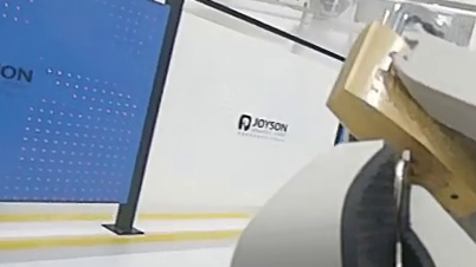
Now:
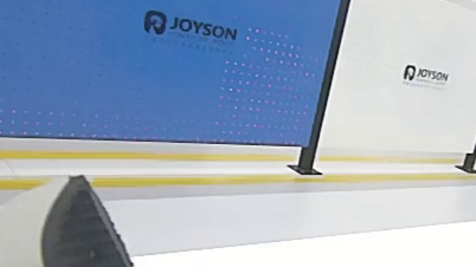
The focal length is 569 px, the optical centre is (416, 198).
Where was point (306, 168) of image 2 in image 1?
[124, 227]
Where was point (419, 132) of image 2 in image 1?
[257, 186]
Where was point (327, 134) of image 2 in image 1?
[149, 188]
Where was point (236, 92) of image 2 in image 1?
[33, 142]
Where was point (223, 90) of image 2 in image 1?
[16, 139]
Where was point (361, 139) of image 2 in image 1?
[190, 195]
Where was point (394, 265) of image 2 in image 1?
out of view
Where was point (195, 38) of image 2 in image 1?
out of view
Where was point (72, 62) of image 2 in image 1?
out of view
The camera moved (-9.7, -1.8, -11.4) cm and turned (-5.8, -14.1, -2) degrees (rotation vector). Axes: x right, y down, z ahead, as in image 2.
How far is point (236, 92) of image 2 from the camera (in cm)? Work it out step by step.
Same point in image 1: (33, 142)
Lens distortion: too large to triangulate
Estimated depth ~ 250.0 cm
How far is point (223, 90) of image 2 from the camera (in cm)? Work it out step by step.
Same point in image 1: (16, 139)
Lens distortion: too large to triangulate
Estimated depth ~ 244.1 cm
